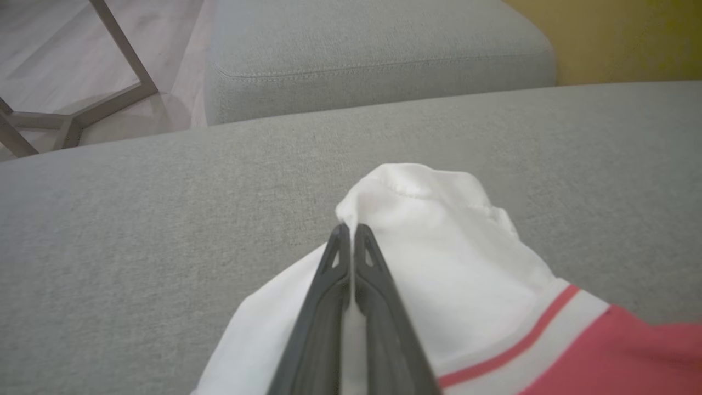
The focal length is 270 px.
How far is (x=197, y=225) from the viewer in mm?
147

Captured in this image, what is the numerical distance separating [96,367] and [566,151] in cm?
28.6

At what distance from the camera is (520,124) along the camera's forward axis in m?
0.202

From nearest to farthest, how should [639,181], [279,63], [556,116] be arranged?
[639,181]
[556,116]
[279,63]

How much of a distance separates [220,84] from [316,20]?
0.527 feet

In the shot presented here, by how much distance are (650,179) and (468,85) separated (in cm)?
27.9

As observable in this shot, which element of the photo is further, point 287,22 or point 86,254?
point 287,22

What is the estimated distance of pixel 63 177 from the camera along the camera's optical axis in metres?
0.177

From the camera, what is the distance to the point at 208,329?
11.3 cm

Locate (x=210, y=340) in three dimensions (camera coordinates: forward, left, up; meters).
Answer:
(0.111, 0.059, -0.055)

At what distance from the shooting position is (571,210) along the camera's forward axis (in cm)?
14.8

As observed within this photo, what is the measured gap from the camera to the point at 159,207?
0.156m

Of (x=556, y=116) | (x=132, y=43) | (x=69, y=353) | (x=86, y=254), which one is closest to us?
(x=69, y=353)

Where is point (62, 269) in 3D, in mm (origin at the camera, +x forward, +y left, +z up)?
(132, 150, -32)

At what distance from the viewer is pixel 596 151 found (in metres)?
0.181

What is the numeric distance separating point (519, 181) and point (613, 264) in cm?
6.3

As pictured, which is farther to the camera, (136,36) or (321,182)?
(136,36)

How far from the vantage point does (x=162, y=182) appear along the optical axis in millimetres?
169

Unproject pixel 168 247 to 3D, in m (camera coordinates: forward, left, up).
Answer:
(0.139, 0.096, -0.020)

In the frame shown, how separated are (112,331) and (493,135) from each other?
0.248 m

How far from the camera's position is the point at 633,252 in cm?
13.2

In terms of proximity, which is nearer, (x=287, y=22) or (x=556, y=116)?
(x=556, y=116)

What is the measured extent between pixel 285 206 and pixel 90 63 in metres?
1.492
